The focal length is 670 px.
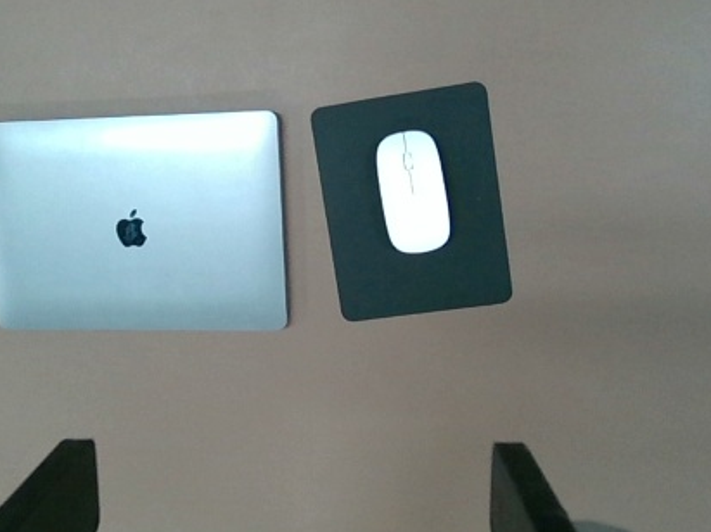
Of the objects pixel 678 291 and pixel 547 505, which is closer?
pixel 547 505

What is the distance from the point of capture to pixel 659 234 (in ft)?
2.041

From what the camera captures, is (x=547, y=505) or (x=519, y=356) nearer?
(x=547, y=505)

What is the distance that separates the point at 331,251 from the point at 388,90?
16.2cm

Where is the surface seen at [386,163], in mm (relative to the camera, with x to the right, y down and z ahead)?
(28, -94, 609)

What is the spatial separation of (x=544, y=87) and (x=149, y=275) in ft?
1.365

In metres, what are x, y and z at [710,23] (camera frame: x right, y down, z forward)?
(0.312, -0.214, 0.582)

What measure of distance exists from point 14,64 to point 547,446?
64.4cm

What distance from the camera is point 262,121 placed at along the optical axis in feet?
2.028

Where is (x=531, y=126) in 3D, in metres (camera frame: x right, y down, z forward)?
(0.161, -0.128, 0.612)

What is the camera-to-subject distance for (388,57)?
23.96 inches

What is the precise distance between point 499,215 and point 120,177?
0.365m

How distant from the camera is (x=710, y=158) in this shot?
0.605 metres

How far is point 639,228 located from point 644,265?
0.035 meters

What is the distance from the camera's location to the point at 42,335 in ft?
2.266

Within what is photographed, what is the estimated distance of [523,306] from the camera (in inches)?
25.42

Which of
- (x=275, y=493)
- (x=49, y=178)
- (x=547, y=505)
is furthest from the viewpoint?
(x=275, y=493)

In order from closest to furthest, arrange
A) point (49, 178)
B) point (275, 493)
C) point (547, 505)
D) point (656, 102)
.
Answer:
point (547, 505), point (656, 102), point (49, 178), point (275, 493)

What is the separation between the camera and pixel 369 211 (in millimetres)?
639

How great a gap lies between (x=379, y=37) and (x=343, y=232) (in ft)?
0.608

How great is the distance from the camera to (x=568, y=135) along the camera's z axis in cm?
61.1

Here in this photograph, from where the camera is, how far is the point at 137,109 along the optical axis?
0.636 metres
